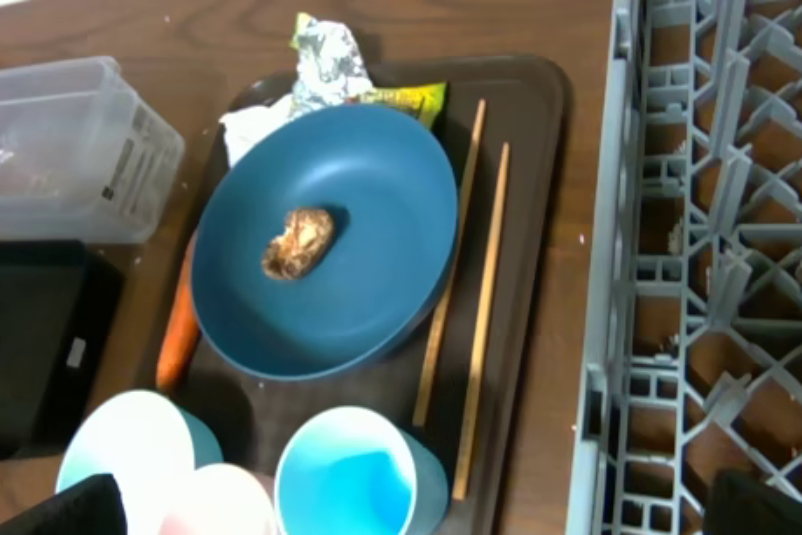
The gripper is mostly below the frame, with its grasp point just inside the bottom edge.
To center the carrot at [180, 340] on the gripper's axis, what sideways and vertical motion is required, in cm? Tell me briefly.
It's 18 cm left and 13 cm down.
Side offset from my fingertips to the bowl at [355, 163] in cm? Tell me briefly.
5 cm left to line up with the bowl at [355, 163].
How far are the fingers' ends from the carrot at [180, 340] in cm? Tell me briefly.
38 cm.
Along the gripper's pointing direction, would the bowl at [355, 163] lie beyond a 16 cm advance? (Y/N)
Y
